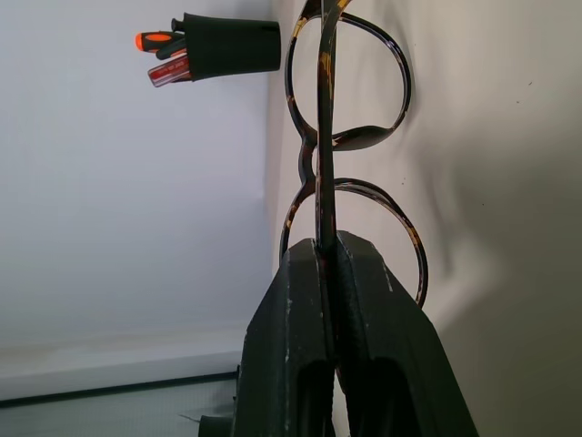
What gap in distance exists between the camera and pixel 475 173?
0.106 metres

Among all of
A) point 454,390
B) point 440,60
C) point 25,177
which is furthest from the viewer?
point 25,177

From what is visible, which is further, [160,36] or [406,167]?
[160,36]

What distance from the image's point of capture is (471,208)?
0.354 ft

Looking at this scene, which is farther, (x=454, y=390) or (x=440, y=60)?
(x=440, y=60)

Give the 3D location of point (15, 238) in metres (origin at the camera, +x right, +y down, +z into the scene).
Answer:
(-0.645, 0.053, 0.848)

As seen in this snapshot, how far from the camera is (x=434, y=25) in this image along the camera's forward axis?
0.123m

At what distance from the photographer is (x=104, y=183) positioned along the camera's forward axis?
2.672 feet

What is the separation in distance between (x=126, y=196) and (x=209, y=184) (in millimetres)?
193

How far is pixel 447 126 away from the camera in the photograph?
11.8cm

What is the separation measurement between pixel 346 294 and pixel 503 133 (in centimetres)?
6.3

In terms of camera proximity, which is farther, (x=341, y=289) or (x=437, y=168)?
(x=437, y=168)

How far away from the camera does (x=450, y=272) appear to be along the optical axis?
4.71 inches

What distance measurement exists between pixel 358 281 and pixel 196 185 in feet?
2.664

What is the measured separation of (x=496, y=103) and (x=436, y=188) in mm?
37

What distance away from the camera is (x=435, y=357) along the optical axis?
0.198ft

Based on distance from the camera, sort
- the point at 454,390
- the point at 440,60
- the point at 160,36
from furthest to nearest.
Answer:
the point at 160,36 → the point at 440,60 → the point at 454,390

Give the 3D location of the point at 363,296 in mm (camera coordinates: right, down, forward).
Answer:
(14, 15, 66)

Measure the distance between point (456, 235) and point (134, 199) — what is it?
83.3 cm

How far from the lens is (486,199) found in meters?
0.101

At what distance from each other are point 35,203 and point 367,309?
0.958m

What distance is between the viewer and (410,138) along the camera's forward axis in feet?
0.469

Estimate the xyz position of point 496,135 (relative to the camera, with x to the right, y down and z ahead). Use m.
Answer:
(0.057, -0.022, 0.097)
